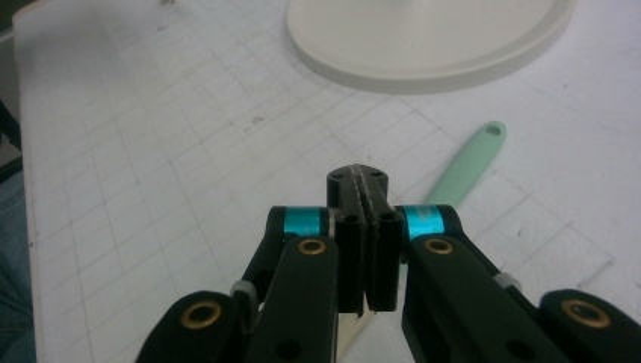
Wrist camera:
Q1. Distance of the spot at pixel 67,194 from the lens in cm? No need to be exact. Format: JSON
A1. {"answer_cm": 22}

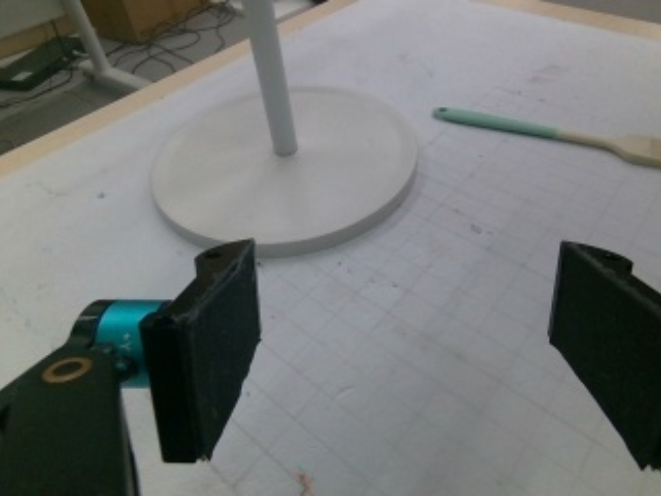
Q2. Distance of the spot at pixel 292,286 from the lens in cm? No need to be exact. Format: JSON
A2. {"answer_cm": 28}

